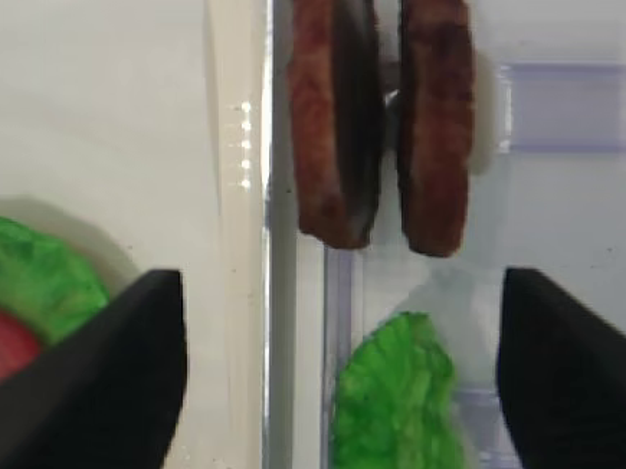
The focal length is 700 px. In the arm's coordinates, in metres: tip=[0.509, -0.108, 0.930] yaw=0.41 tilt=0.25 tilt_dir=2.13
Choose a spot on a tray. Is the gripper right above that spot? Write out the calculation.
Tray: at (66, 62)
Spot straight below the gripper: (349, 231)
Gap right in the picture ≈ -0.109 m
Gap up in the picture ≈ 0.045 m
Picture right, in the arm's axes = (cos(yaw), sin(yaw)) = (cos(0.41), sin(0.41)) = (0.917, 0.399)
Picture up, in the arm's axes = (-sin(yaw), cos(yaw)) = (-0.399, 0.917)
Move = gap right × picture right + gap up × picture up = -0.109 × (0.917, 0.399) + 0.045 × (-0.399, 0.917) = (-0.118, -0.002) m
New position = tip + move = (0.509, -0.108) + (-0.118, -0.002) = (0.391, -0.110) m
Length of the move = √((-0.118)² + (-0.002)²) = 0.118 m
Lined up (within 0.02 m)? 0.118 ≥ 0.02, so no
